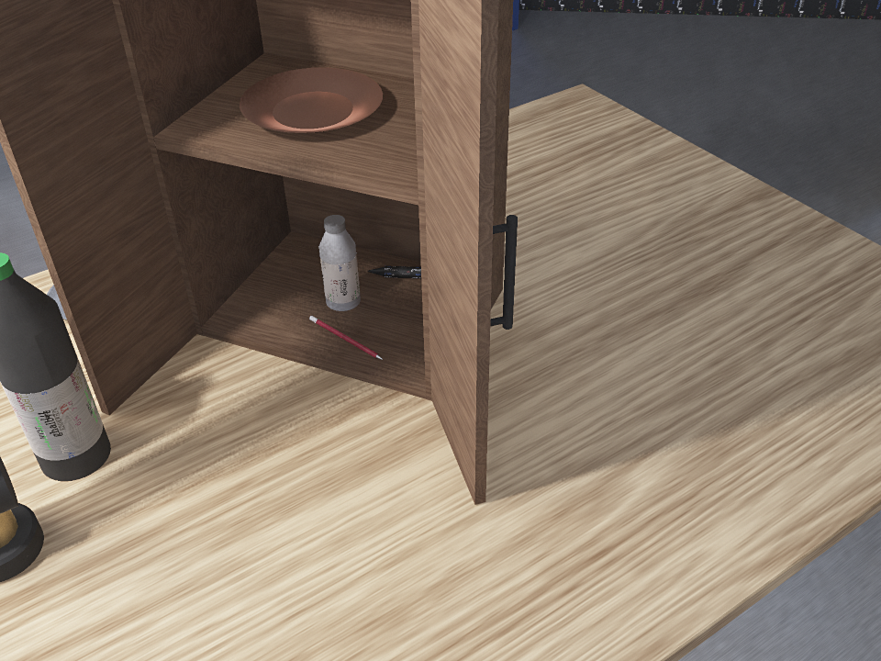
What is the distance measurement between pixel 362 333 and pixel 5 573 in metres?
0.55

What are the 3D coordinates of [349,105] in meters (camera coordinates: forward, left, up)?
(1.174, 0.119, 0.294)

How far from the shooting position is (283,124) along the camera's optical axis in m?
1.14

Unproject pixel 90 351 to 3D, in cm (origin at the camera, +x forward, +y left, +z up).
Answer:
(114.5, 44.6, -2.6)

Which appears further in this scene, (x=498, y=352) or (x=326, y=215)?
(x=326, y=215)

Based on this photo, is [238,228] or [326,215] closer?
[238,228]

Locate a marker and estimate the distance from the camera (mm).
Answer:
[398,272], 1400 mm

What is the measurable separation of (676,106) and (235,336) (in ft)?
8.71

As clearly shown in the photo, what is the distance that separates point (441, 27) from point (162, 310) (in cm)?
63.7

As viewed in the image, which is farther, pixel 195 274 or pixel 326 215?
pixel 326 215

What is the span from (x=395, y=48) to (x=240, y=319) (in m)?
0.45

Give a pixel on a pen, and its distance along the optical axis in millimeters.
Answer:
(345, 337), 1298 millimeters

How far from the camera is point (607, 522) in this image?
1.07 meters

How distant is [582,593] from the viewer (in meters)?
1.00

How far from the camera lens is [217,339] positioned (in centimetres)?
133.3

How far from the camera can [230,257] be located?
136.0cm

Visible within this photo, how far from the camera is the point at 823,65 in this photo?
375.7 cm

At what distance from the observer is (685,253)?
1476 mm

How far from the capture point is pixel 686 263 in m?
1.46
